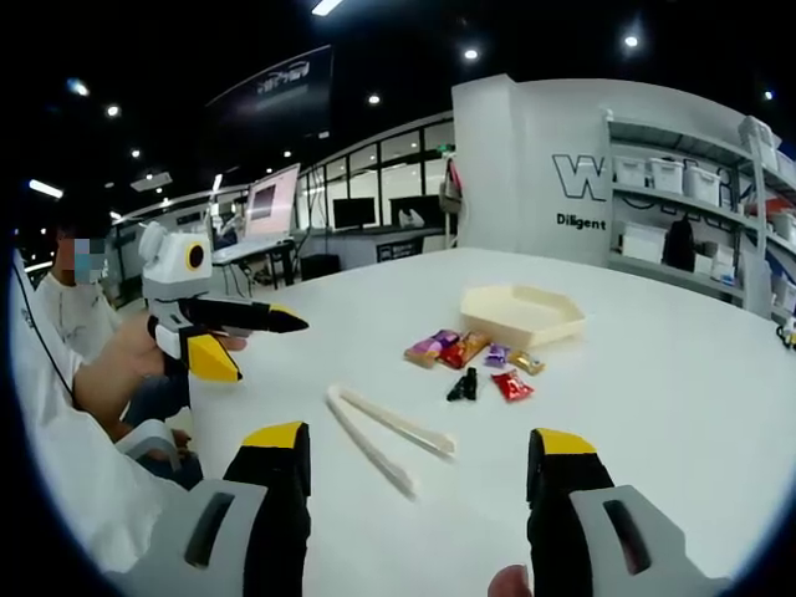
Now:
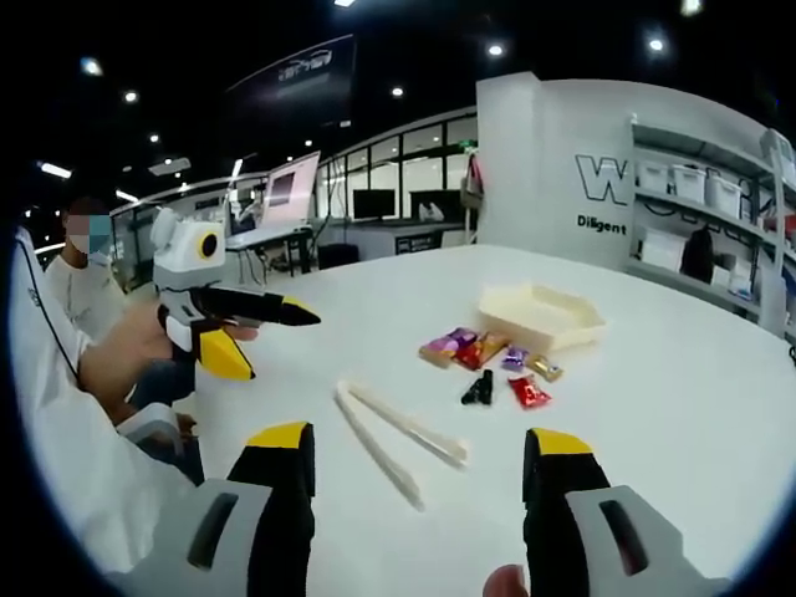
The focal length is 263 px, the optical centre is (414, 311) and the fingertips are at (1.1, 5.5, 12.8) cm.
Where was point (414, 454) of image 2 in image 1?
[405, 450]
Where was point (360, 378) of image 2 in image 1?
[349, 383]
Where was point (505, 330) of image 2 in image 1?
[486, 329]
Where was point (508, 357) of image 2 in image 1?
[490, 355]
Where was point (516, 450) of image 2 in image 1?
[510, 446]
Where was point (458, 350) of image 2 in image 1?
[441, 350]
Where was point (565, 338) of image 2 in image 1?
[545, 334]
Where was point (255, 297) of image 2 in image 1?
[243, 307]
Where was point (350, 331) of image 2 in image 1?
[336, 337]
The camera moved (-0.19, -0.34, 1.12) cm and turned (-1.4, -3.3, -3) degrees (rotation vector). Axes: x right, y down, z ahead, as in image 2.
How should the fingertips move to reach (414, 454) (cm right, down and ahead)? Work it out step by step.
Same point in image 1: (405, 450)
Lens distortion: large, but it mostly cancels out here
With the camera's turn undone = (405, 450) rotated by (1.4, 3.3, 3) degrees = (413, 441)
Shift in y = 441 − 454 = -13 px
Pixels from centre = 441 − 311 = 130 px
Depth = (focal length × move down − pixels from centre × move ahead) / shift = (263 × (-0.34) − 130 × 1.12) / (-13) = (-89.42 − 145.6) / (-13) = -235.02 / (-13) = 18.1 cm
Right of the camera ≈ 0.0 cm
Down from the camera ≈ 11.0 cm
From the fingertips = (right, down, depth) − fingertips = (0.0, 11.0, 18.1) − (1.1, 5.5, 12.8) = (-1.1, 5.5, 5.3) cm
Would closing now pinch that exact spot? no
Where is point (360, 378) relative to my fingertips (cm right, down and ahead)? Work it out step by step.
Same point in image 1: (349, 383)
Lens distortion: small
With the camera's turn undone = (349, 383) rotated by (1.4, 3.3, 3) degrees = (362, 372)
Shift in y = 372 − 378 = -6 px, too small to triangulate
Estimated depth ≈ 26.8 cm
Right of the camera ≈ -5.7 cm
Down from the camera ≈ 7.1 cm
From the fingertips = (right, down, depth) − fingertips = (-5.7, 7.1, 26.8) − (1.1, 5.5, 12.8) = (-6.8, 1.6, 14.0) cm
Would closing now pinch that exact spot? no
